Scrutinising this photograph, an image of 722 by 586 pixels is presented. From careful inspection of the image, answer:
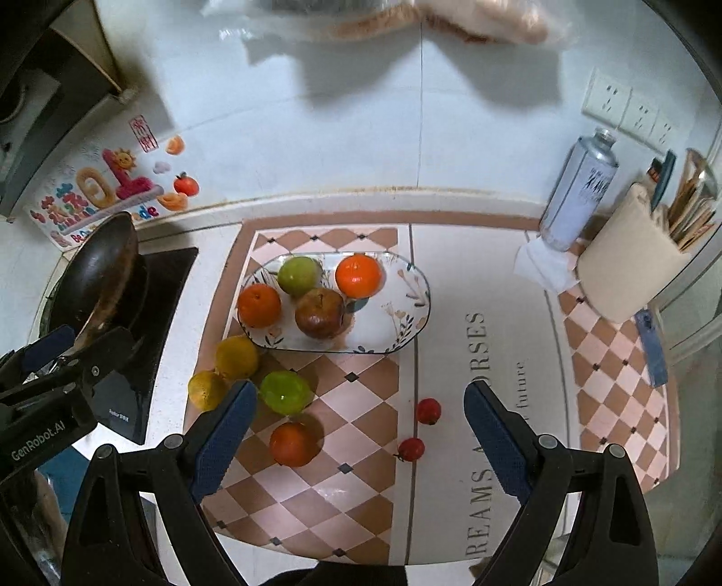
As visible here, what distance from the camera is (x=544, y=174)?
374 millimetres

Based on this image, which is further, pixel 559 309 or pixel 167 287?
pixel 167 287

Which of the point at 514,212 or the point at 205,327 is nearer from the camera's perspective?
the point at 205,327

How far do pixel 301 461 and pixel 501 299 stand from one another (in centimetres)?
35.3

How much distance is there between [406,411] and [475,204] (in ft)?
1.235

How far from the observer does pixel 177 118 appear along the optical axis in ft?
0.996

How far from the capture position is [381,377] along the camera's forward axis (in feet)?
1.149

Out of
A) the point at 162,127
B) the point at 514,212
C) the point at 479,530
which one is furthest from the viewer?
the point at 514,212

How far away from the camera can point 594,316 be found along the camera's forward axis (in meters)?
0.349

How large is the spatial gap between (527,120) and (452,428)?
1.490 ft

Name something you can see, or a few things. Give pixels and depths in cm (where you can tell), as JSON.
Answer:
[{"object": "spray can", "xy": [580, 193], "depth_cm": 30.5}, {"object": "oval leaf-patterned plate", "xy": [406, 324], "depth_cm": 36.8}, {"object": "green apple", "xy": [284, 392], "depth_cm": 30.4}, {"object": "paper towel", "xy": [546, 264], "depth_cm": 39.4}, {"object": "utensil holder", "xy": [631, 266]}]

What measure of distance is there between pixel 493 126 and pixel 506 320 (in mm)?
297

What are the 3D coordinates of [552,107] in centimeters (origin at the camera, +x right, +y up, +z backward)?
(28.9, 29.7, -25.9)

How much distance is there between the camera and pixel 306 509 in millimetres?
273

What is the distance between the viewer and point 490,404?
87 millimetres

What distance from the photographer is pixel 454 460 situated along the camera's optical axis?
11.36 inches

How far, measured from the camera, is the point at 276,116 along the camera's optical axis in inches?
13.09

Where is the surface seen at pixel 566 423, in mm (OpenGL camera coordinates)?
(290, -165, -282)
